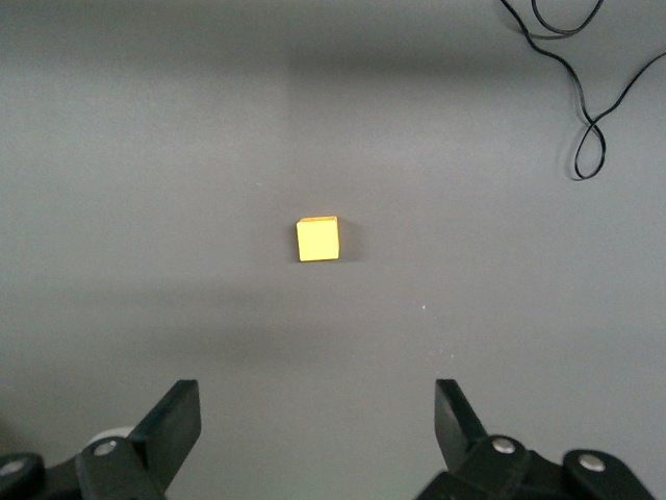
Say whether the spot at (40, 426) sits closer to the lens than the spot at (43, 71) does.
No.
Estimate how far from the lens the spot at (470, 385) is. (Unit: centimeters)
59.8
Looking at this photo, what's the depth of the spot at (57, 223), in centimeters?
56.7
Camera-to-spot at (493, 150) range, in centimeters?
53.7
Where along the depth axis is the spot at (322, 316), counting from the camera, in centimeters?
58.3
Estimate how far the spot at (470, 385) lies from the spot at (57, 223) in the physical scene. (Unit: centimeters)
64.4
